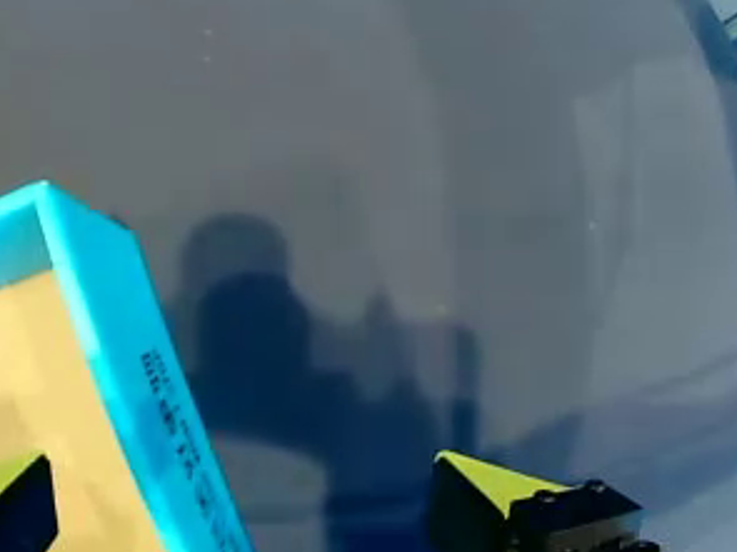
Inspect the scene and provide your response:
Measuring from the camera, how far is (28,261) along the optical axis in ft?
0.827

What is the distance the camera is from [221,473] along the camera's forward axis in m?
0.315

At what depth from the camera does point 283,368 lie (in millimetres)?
332

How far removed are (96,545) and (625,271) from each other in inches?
17.49

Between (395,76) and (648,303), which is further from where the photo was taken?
(648,303)

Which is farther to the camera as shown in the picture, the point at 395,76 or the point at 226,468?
the point at 395,76

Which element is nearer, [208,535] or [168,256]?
[208,535]

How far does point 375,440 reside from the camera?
34.3cm

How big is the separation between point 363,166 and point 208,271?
0.124 meters

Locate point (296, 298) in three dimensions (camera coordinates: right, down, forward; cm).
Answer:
(-4.6, 1.4, 33.6)

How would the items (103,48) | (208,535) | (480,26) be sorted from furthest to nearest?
(480,26) → (103,48) → (208,535)

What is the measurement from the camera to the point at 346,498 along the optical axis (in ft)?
1.104

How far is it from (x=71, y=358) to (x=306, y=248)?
170mm

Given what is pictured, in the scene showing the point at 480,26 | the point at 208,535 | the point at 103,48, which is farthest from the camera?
the point at 480,26

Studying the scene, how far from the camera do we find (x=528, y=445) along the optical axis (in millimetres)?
368

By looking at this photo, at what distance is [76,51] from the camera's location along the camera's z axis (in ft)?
1.019

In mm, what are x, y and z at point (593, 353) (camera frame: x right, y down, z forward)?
(178, 59, 383)

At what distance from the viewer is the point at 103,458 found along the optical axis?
0.982ft

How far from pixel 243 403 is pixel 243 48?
0.242 m

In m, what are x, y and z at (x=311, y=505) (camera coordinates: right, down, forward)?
(-0.033, 0.154, 0.331)

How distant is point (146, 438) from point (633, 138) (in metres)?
0.425

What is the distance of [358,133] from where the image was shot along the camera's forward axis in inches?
13.82

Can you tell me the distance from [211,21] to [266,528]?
1.169 ft
